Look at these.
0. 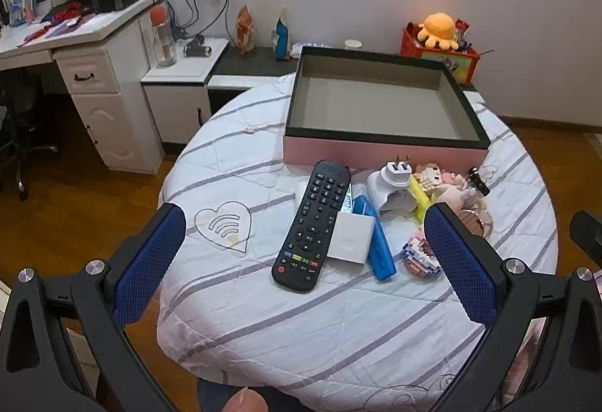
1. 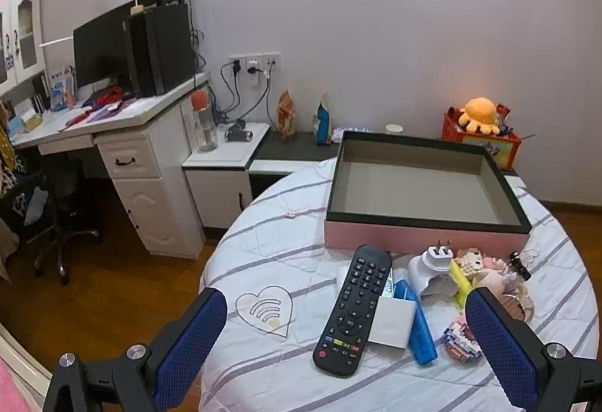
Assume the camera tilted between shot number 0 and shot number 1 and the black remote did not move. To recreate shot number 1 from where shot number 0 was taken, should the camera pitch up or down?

Up.

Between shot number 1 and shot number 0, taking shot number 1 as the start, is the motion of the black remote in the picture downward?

No.

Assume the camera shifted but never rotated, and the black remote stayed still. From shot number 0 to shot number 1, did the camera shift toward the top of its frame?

Yes.

